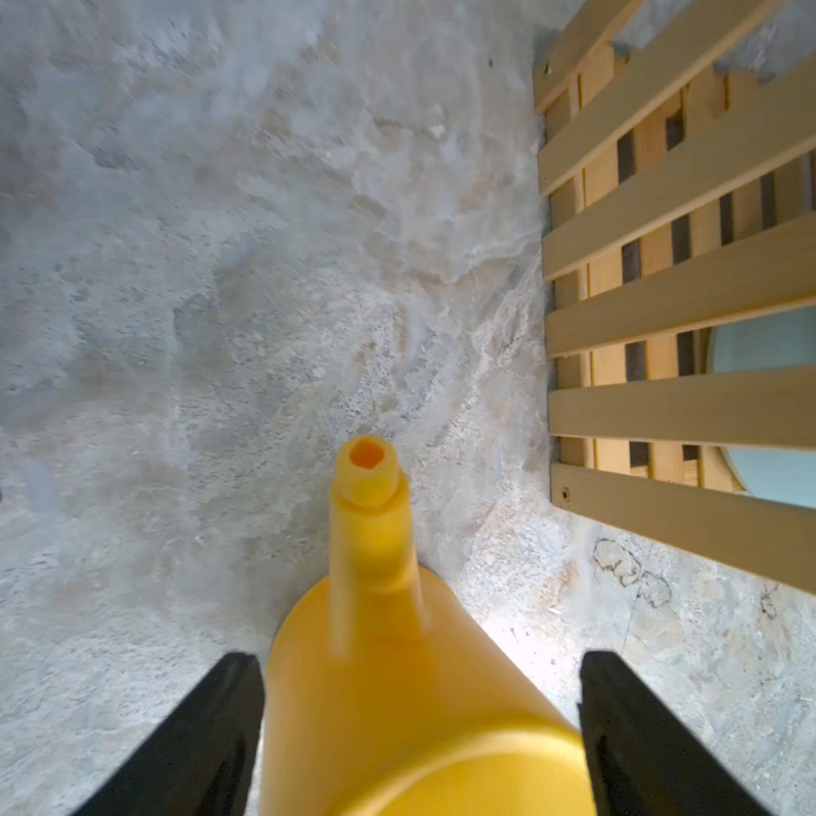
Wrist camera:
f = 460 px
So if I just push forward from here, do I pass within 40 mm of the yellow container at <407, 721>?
yes
